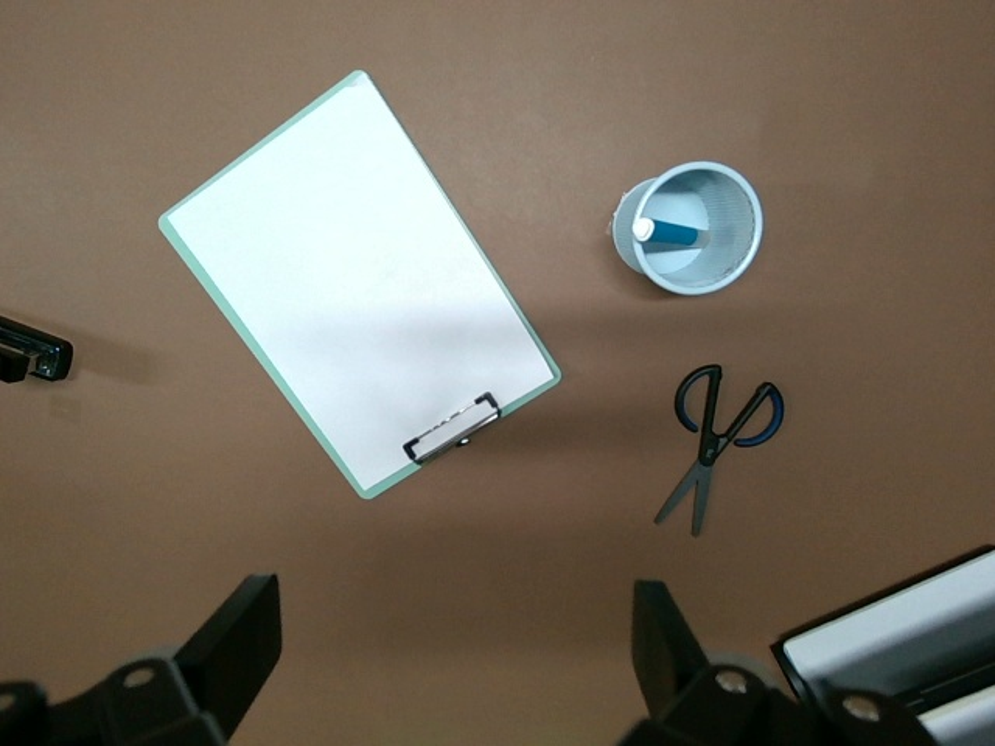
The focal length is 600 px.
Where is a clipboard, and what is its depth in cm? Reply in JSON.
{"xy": [327, 241], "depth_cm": 51.7}
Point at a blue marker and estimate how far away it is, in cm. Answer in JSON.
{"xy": [650, 232], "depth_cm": 39.7}
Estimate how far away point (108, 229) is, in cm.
52.1
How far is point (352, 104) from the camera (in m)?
0.493
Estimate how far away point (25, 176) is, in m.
0.512
